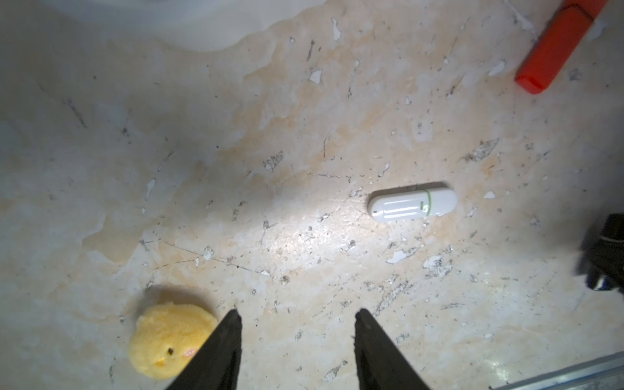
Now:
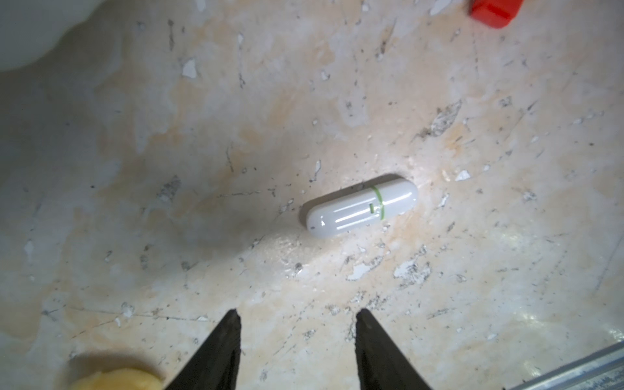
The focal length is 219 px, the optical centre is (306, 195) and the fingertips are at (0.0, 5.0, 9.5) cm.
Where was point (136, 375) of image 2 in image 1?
[201, 310]
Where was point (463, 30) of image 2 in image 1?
[508, 90]
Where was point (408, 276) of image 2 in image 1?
[434, 268]
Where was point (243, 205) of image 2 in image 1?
[325, 184]
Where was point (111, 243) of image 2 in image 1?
[215, 194]
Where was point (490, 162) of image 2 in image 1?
[511, 189]
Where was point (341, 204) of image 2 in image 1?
[398, 198]
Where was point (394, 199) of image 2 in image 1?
[439, 202]
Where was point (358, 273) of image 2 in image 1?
[397, 258]
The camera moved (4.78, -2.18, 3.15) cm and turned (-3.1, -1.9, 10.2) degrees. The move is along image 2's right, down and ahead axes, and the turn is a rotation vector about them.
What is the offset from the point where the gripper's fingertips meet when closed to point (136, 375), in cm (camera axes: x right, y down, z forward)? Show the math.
Match in image 1: (201, 310)
Lens distortion: small
With the camera's turn undone = (201, 310) rotated by (3.1, 1.9, -10.2) degrees = (232, 309)
Shift in x = 232 − 136 = 96 px
Pixels from centre = 232 − 306 = -74 px
Depth = (focal length × move right − pixels from centre × move ahead) / shift = (219 × 4.78 − (-74) × 3.15) / 96 = (1046.82 − (-233.1)) / 96 = 1279.92 / 96 = 13.3 cm
Right of the camera ≈ -10.4 cm
Down from the camera ≈ 10.3 cm
From the fingertips = (right, down, depth) − fingertips = (-10.4, 10.3, 13.3) − (0.0, 5.0, 9.5) = (-10.4, 5.3, 3.8) cm
Between the fingers? no
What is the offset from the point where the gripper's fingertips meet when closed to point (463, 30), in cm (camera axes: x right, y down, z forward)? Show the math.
Match in image 1: (508, 90)
Lens distortion: small
With the camera's turn undone = (508, 90) rotated by (3.1, 1.9, -10.2) degrees = (504, 34)
Shift in x = 504 − 463 = 41 px
Pixels from centre = 504 − 306 = 198 px
Depth = (focal length × move right − pixels from centre × move ahead) / shift = (219 × 4.78 − 198 × 3.15) / 41 = (1046.82 − 623.7) / 41 = 423.12 / 41 = 10.3 cm
Right of the camera ≈ 7.4 cm
Down from the camera ≈ -7.3 cm
From the fingertips = (right, down, depth) − fingertips = (7.4, -7.3, 10.3) − (0.0, 5.0, 9.5) = (7.4, -12.3, 0.8) cm
Between the fingers? no
